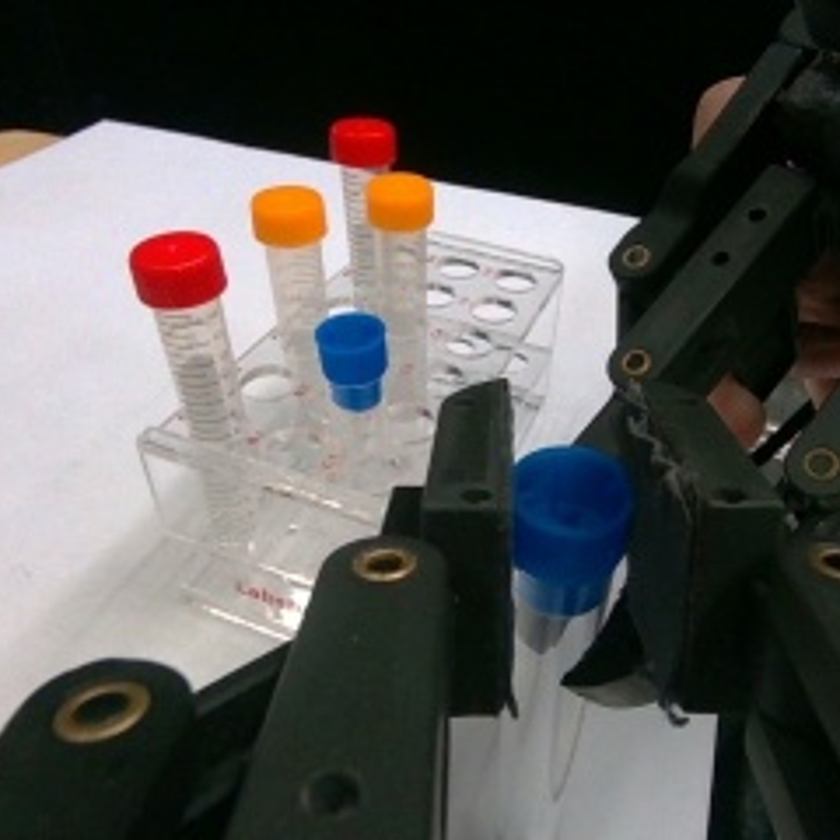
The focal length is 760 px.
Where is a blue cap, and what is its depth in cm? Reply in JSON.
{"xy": [572, 484], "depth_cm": 9.5}
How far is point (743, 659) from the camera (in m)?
0.078
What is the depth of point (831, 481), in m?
0.108
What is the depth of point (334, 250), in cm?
45.3
